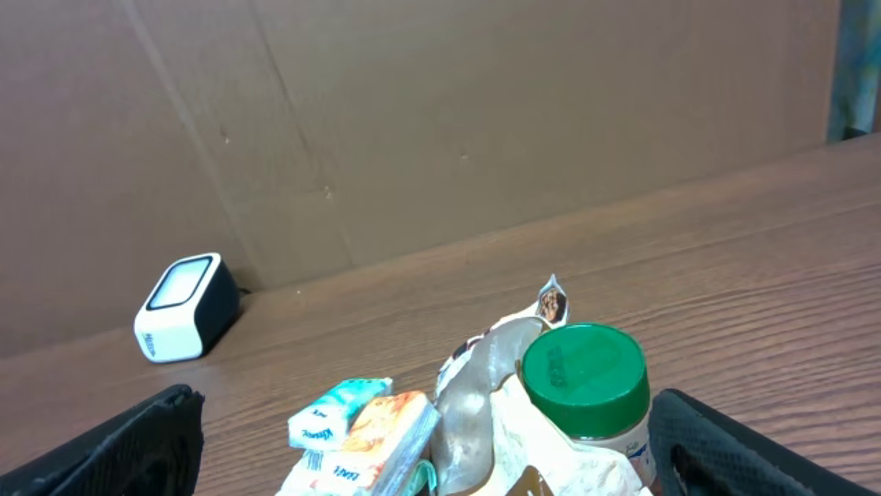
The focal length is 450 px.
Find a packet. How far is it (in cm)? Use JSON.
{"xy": [320, 425], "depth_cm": 30.8}
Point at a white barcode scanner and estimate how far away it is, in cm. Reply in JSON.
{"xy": [187, 314], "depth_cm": 51.8}
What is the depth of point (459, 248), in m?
0.608
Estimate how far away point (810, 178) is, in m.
0.511
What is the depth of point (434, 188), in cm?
60.3
